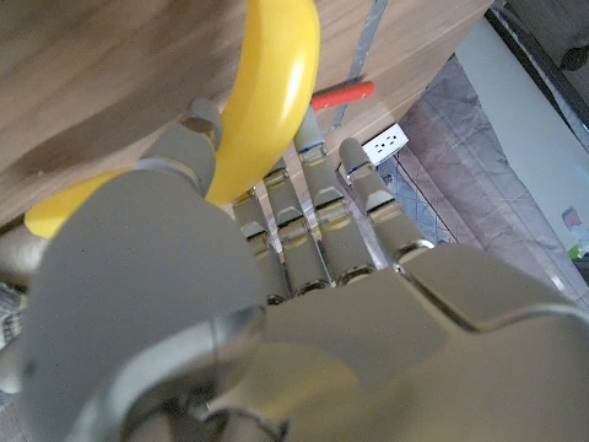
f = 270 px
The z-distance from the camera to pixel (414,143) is 66.6 centimeters.
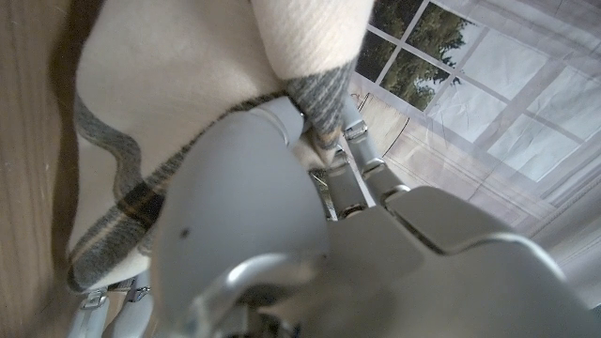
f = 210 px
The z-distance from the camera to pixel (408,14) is 44.0 centimeters.
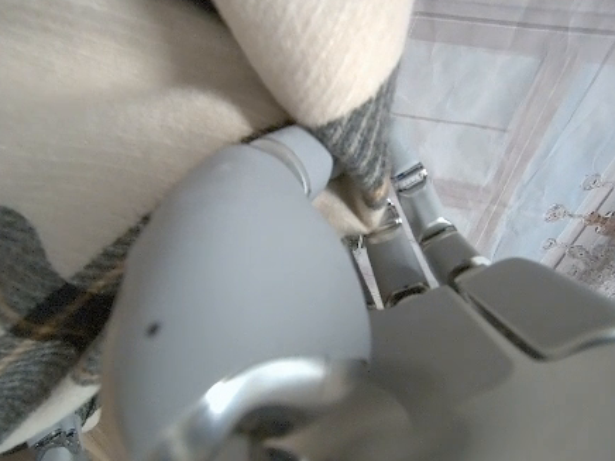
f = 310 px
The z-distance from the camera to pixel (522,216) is 43.3 centimeters.
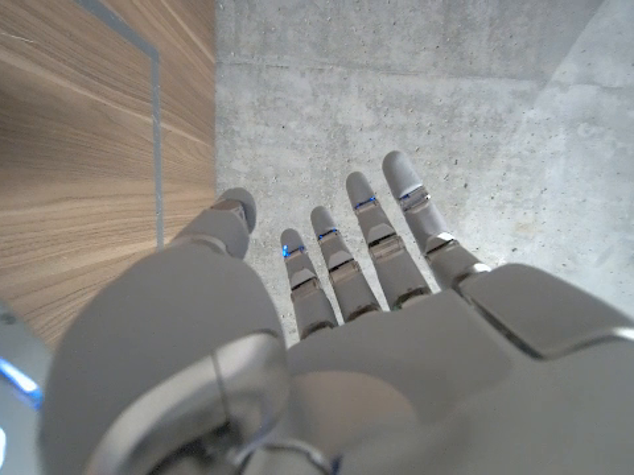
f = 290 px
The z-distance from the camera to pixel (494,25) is 64.0 centimeters.
